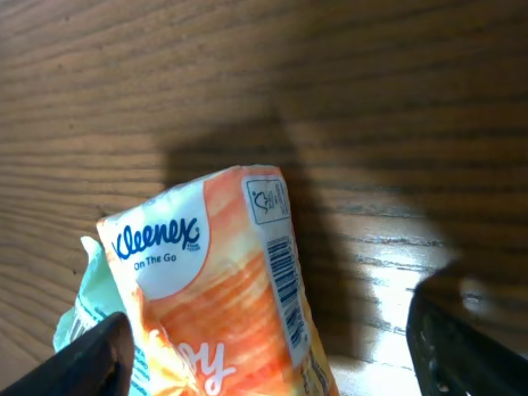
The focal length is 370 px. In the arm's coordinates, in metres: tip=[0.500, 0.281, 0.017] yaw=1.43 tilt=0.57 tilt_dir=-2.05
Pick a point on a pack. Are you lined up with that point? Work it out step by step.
Pack: pixel (287, 374)
Going straight down, the gripper lands at: (259, 337)
Gap right in the picture ≈ 0.012 m
Gap up in the picture ≈ 0.001 m
Picture right, in the arm's axes = (cos(yaw), sin(yaw)) = (cos(1.43), sin(1.43)) = (0.140, 0.990)
Picture up, in the arm's axes = (-sin(yaw), cos(yaw)) = (-0.990, 0.140)
Move = gap right × picture right + gap up × picture up = 0.012 × (0.140, 0.990) + 0.001 × (-0.990, 0.140) = (0.001, 0.012) m
Goal = tip + move = (0.500, 0.281) + (0.001, 0.012) = (0.501, 0.293) m
Length of the move = √(0.001² + 0.012²) = 0.012 m
Lined up (within 0.02 m)? 0.012 < 0.02, so yes
